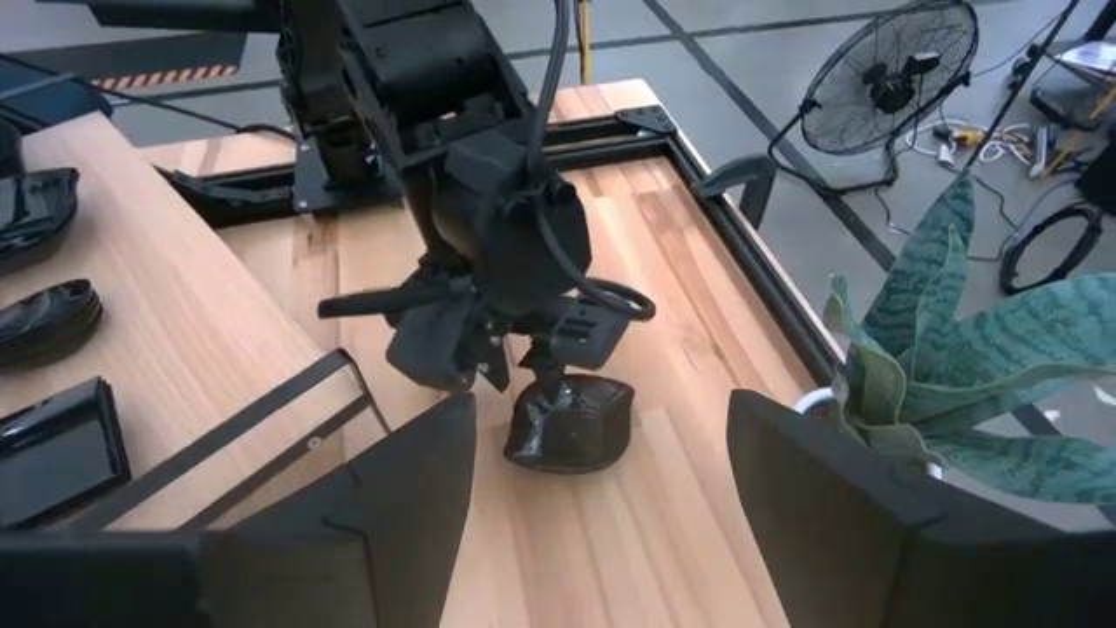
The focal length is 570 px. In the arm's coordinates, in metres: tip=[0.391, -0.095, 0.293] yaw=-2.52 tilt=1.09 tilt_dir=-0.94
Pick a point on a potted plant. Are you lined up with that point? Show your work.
Potted plant: at (944, 372)
Spot straight below the gripper: below the picture
Error right in the picture ≈ 0.197 m
Error up in the picture ≈ 0.122 m
Picture right, in the arm's axes = (cos(yaw), sin(yaw)) = (cos(-2.52), sin(-2.52)) = (-0.813, -0.582)
Picture up, in the arm's axes = (-sin(yaw), cos(yaw)) = (0.582, -0.813)
Move = error right * picture right + error up * picture up = 0.197 * (-0.813, -0.582) + 0.122 * (0.582, -0.813) = (-0.089, -0.214) m
Goal = tip + move = (0.391, -0.095) + (-0.089, -0.214) = (0.302, -0.309) m
Length of the move = sqrt((-0.089)^2 + (-0.214)^2) = 0.232 m
Lined up (within 0.02 m)? 0.232 >= 0.02, so no
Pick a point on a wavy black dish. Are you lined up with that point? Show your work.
Wavy black dish: at (47, 323)
Spot straight below the gripper: below the picture
Error right in the picture ≈ -0.280 m
Error up in the picture ≈ 0.136 m
Picture right, in the arm's axes = (cos(yaw), sin(yaw)) = (cos(-2.52), sin(-2.52)) = (-0.813, -0.582)
Picture up, in the arm's axes = (-sin(yaw), cos(yaw)) = (0.582, -0.813)
Move = error right * picture right + error up * picture up = -0.280 * (-0.813, -0.582) + 0.136 * (0.582, -0.813) = (0.307, 0.052) m
Goal = tip + move = (0.391, -0.095) + (0.307, 0.052) = (0.698, -0.043) m
Length of the move = sqrt(0.307^2 + 0.052^2) = 0.311 m
Lined up (within 0.02 m)? 0.311 >= 0.02, so no
